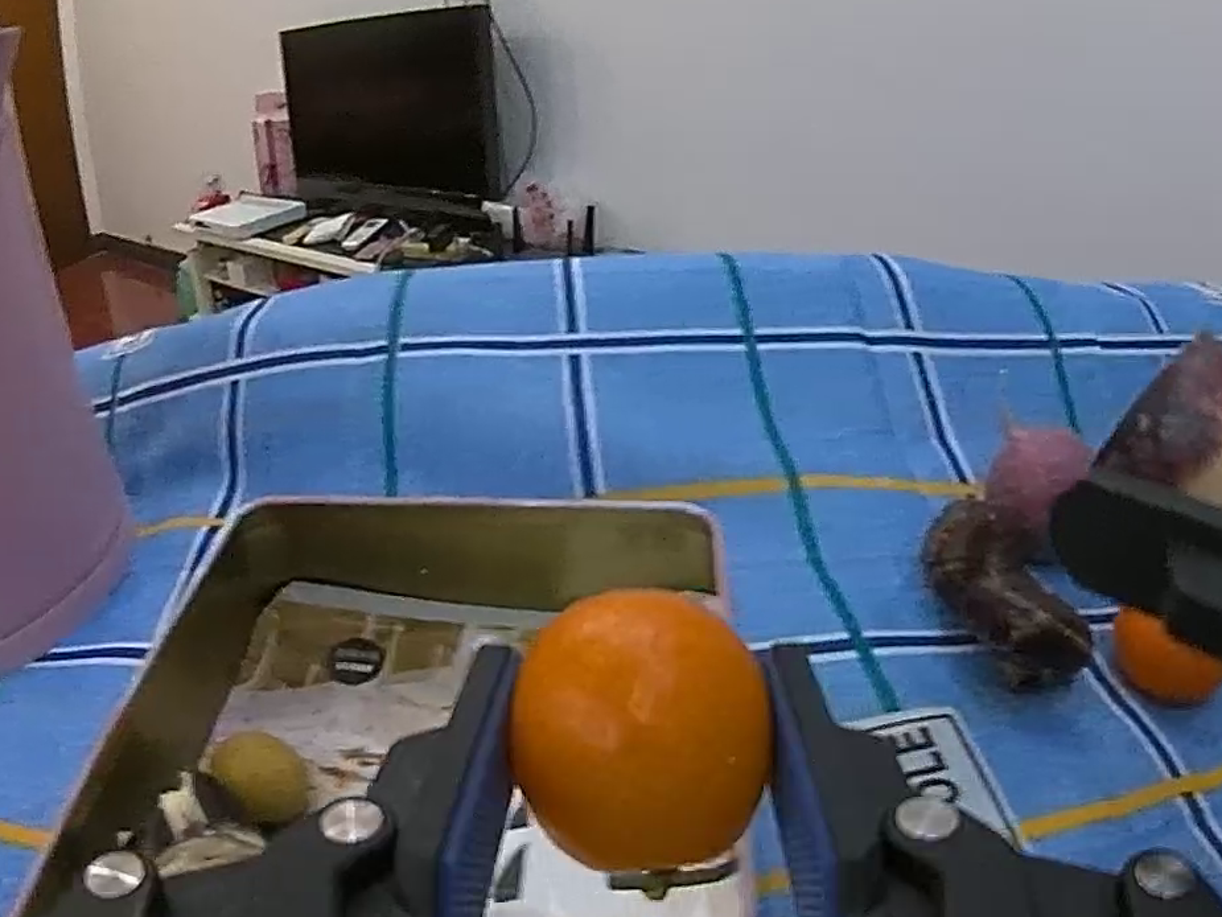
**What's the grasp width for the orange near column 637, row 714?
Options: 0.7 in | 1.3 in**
1.3 in

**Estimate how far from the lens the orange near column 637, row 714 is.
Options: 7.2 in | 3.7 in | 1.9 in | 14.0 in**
3.7 in

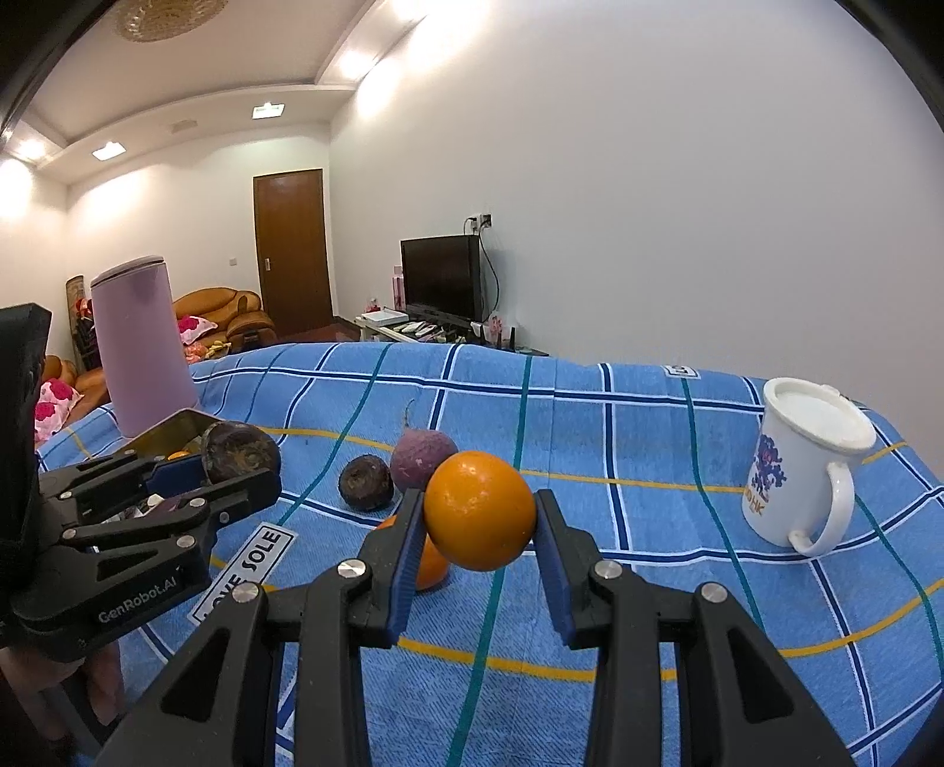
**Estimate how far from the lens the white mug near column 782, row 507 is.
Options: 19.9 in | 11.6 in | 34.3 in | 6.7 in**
6.7 in

